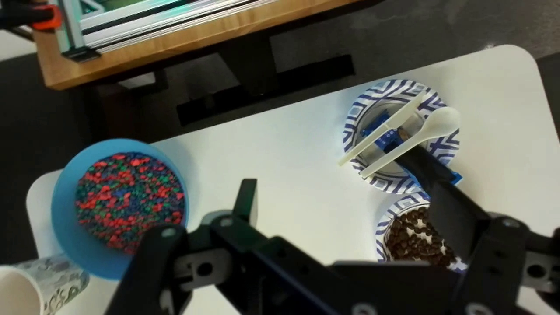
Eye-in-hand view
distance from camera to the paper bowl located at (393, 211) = 43 cm
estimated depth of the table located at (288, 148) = 46 cm
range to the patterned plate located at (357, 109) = 42 cm
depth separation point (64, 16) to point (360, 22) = 72 cm
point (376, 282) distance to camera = 9 cm
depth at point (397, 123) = 42 cm
